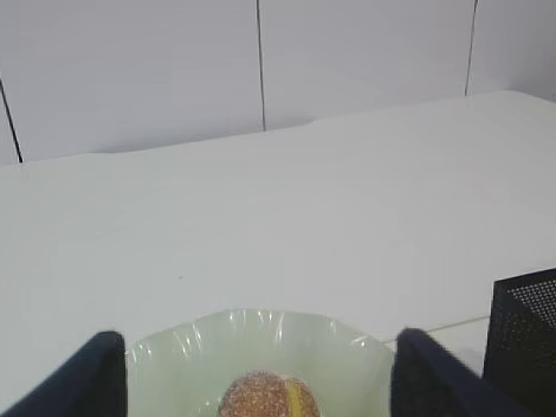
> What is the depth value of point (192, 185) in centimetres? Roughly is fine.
About 80 cm
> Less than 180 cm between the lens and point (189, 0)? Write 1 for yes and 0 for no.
1
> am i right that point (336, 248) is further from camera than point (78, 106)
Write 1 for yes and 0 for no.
0
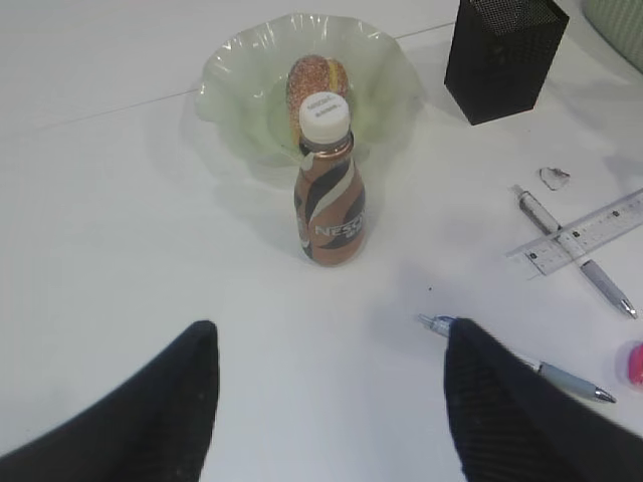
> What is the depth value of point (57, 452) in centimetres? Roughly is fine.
About 7 cm
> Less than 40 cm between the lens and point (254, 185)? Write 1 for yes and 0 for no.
0
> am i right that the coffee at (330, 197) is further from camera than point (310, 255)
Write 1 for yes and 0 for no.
0
